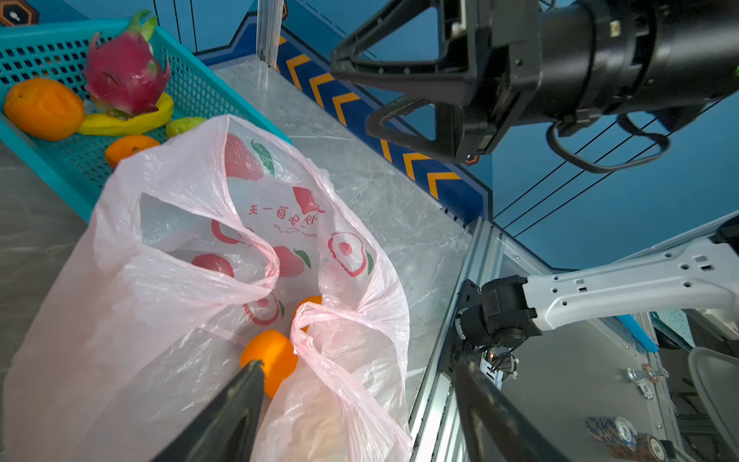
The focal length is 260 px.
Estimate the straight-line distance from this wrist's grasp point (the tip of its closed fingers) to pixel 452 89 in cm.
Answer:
12.2

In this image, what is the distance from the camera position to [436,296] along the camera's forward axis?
51.3 centimetres

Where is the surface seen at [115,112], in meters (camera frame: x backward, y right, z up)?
(-0.395, -0.374, 0.163)

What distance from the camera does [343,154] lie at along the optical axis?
24.37 inches

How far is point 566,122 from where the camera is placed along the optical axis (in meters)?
0.150

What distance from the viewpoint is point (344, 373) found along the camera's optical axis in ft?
0.772

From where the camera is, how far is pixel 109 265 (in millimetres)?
157

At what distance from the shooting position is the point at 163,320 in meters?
0.152

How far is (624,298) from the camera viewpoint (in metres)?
0.309

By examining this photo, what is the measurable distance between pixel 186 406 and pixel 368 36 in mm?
388

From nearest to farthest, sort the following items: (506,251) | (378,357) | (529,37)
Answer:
(529,37)
(378,357)
(506,251)

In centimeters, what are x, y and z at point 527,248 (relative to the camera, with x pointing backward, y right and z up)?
(-68.7, 44.5, -5.4)

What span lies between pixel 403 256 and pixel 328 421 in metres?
0.334

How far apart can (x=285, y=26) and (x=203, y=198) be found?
2.170 feet

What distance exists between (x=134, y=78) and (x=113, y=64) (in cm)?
2.6

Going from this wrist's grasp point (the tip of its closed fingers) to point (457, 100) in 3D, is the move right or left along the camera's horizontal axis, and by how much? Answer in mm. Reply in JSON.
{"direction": "right", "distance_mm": 48}

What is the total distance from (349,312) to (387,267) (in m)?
0.064

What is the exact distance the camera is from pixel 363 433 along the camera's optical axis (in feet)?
0.721

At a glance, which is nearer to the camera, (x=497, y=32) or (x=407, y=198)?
(x=497, y=32)

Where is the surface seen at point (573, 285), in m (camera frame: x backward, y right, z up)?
(-0.345, 0.285, -0.073)

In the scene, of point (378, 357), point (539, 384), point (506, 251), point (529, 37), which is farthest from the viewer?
point (506, 251)

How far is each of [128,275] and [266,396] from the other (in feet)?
0.739

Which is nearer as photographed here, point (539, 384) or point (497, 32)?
point (497, 32)

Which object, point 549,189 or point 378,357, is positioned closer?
point 378,357

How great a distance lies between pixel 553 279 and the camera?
36.8 cm

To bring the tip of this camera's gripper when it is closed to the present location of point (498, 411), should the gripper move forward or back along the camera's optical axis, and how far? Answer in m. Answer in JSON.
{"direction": "back", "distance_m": 0.025}

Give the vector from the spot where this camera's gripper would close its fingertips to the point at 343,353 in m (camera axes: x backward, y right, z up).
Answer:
(-0.170, -0.017, -0.070)
